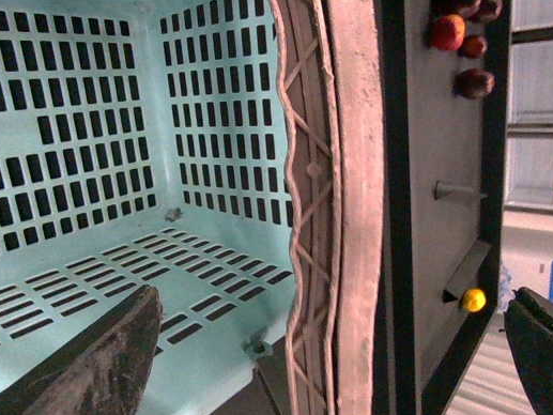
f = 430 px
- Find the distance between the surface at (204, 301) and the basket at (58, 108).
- roughly 7.5 inches
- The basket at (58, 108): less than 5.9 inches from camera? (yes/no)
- no
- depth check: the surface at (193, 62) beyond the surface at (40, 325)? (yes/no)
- yes
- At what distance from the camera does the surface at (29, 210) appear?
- roughly 13.0 inches
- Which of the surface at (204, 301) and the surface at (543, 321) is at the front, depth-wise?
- the surface at (543, 321)
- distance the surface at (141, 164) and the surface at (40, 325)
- roughly 6.8 inches
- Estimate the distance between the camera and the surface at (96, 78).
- roughly 14.2 inches
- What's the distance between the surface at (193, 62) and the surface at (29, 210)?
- roughly 7.0 inches
